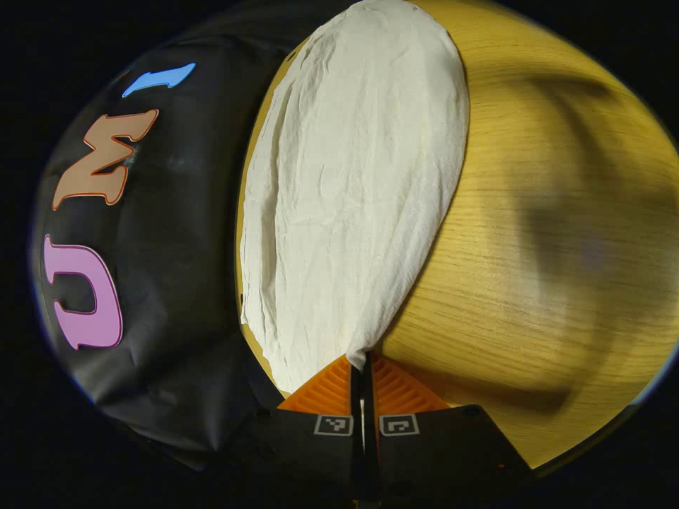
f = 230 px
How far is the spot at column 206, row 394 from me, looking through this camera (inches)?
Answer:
17.2 inches
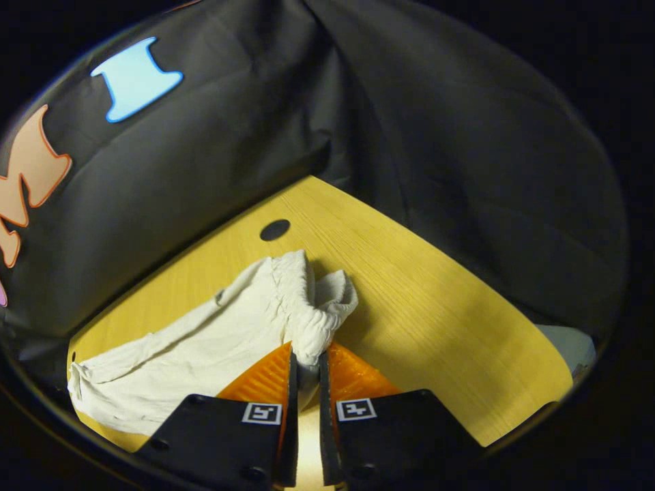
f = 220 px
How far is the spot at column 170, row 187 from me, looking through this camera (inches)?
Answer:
13.2 inches
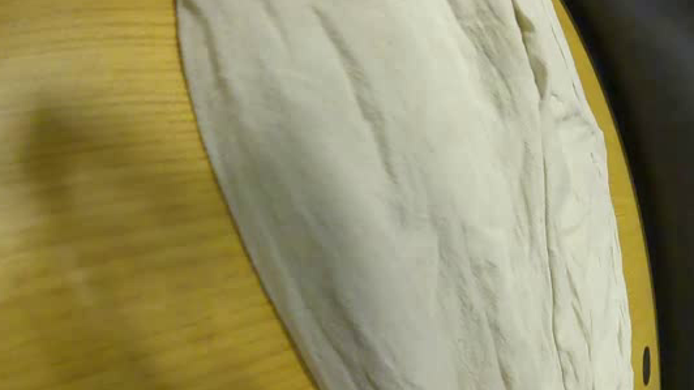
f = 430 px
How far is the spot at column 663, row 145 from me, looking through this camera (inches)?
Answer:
19.1 inches
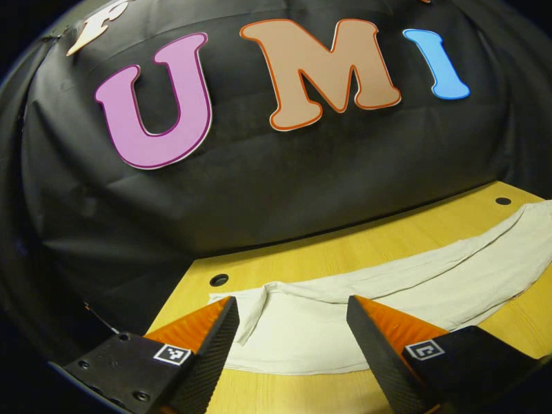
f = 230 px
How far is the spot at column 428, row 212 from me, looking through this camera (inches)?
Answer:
20.5 inches
